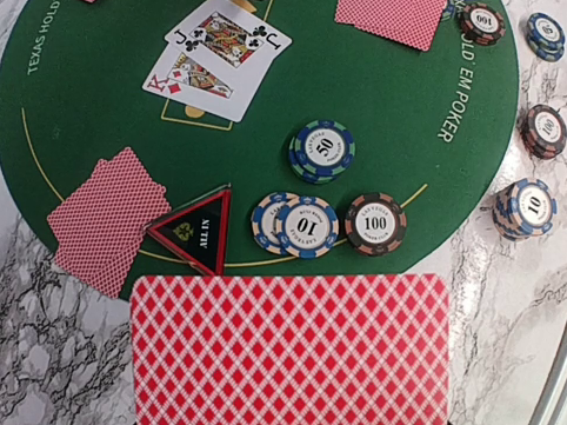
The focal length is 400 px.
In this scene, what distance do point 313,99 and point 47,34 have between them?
0.872 feet

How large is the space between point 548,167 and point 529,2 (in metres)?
0.175

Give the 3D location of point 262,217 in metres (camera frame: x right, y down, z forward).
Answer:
(-0.013, 0.003, 0.255)

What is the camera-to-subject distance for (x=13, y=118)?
294 mm

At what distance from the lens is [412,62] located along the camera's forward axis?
28.5cm

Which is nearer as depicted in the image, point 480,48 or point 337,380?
point 337,380

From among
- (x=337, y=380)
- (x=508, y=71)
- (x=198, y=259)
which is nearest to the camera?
(x=337, y=380)

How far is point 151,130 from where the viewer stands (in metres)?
0.283

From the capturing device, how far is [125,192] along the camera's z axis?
27.4cm

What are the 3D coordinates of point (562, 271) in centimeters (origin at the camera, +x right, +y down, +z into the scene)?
(21.4, 4.4, 25.0)

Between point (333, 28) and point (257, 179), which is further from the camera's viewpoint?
point (333, 28)

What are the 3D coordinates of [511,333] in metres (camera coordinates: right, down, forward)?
(0.164, 0.086, 0.244)

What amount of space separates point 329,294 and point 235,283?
0.018 m

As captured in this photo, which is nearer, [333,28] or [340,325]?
[340,325]

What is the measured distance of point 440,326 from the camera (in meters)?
0.070

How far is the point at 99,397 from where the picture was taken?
0.811 feet

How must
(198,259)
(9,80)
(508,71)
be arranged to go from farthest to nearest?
(9,80), (508,71), (198,259)

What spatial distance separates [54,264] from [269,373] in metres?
0.263

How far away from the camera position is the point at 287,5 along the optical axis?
0.987 ft

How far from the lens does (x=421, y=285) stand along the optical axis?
2.83 inches

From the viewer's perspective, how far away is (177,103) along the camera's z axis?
28.6 centimetres

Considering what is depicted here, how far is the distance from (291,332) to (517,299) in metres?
0.247

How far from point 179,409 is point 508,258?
0.261 meters
